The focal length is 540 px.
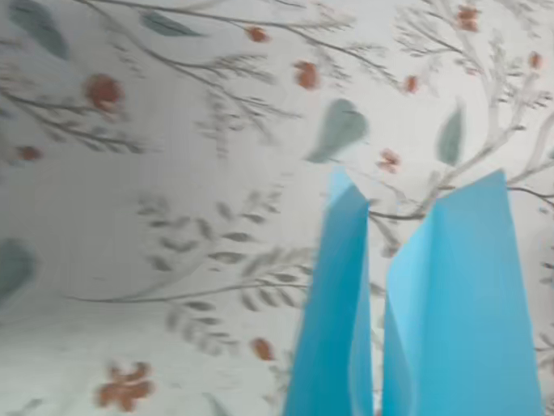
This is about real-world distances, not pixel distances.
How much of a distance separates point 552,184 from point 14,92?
24.1 centimetres

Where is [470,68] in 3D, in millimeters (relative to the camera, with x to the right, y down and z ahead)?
(97, -65, 260)

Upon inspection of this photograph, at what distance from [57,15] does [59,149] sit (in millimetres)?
43

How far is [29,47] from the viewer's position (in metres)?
0.20

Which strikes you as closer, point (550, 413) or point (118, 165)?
point (118, 165)

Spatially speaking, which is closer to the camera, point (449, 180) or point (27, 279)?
point (27, 279)

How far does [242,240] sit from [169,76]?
0.204ft

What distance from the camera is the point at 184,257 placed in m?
0.20

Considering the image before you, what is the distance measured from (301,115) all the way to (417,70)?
6.4 cm

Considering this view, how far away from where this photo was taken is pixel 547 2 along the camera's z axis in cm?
28.5

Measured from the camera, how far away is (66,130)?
199 mm

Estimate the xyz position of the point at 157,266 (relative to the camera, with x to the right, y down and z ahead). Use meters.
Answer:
(-0.040, 0.019, 0.202)

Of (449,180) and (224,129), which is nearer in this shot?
(224,129)

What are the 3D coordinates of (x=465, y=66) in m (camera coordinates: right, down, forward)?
(0.094, -0.066, 0.259)

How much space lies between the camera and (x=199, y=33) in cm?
21.8

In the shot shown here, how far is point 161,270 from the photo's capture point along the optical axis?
7.95 inches

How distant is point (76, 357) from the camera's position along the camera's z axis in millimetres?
190

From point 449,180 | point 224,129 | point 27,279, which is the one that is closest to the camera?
point 27,279

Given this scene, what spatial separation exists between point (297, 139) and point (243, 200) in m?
0.03

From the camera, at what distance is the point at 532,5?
0.920 ft

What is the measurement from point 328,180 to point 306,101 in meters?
0.03

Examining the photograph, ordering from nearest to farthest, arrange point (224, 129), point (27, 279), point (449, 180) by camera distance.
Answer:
point (27, 279), point (224, 129), point (449, 180)

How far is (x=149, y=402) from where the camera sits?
0.638 feet
